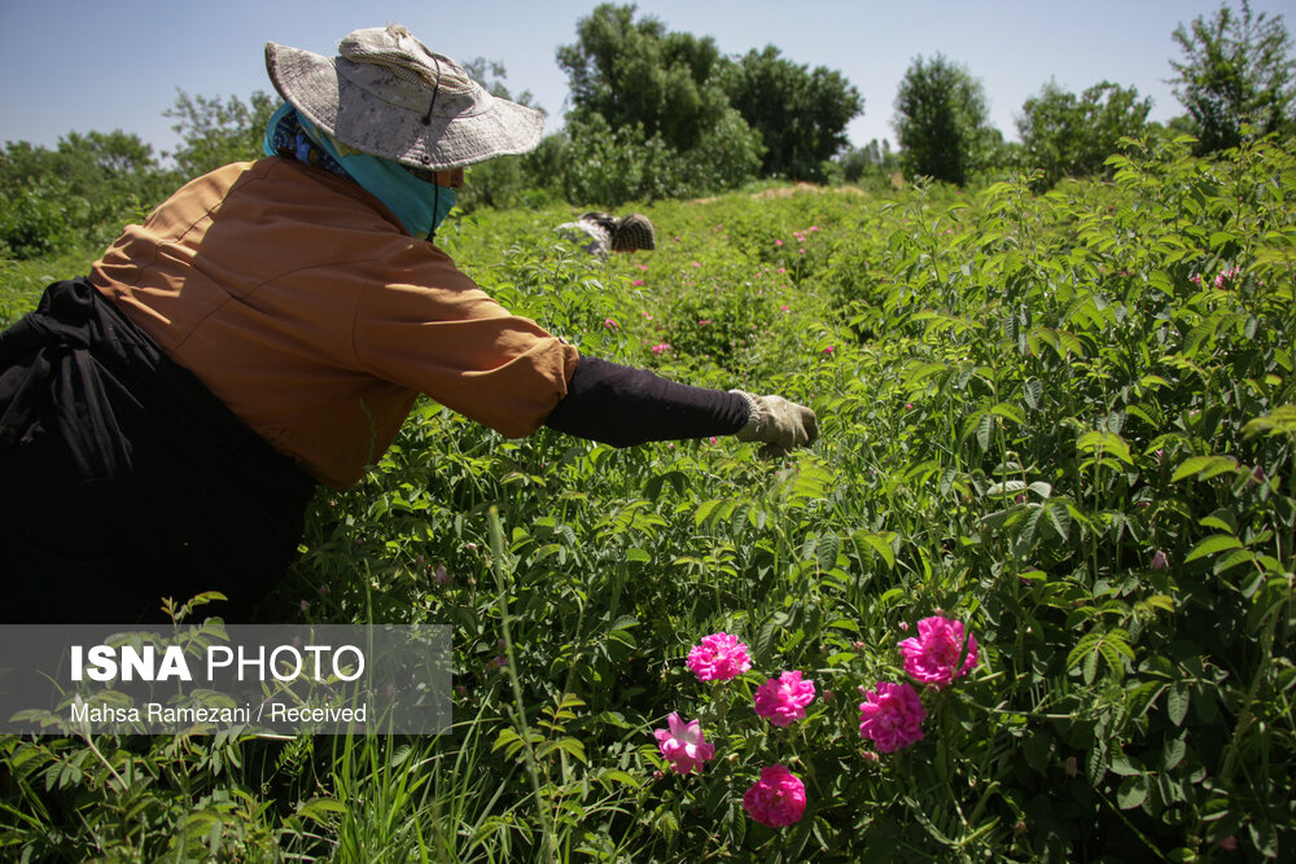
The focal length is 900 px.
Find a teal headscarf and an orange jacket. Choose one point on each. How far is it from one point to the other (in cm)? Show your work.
Teal headscarf: at (360, 170), depth ≈ 114.6 cm
Orange jacket: at (324, 316), depth ≈ 104.7 cm
Offset in the image plane ≈ 20.0 cm
Depth offset = 114.6 - 104.7 = 9.9 cm
Total distance = √(offset in the image plane² + depth offset²) = √(20.0² + 9.9²) = 22.3 cm
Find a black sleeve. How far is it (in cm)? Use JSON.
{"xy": [643, 406], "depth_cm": 108.4}
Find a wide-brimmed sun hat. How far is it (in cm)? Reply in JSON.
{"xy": [401, 100], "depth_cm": 113.4}
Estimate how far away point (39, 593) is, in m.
1.032
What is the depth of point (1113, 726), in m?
0.867
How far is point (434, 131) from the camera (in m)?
1.140
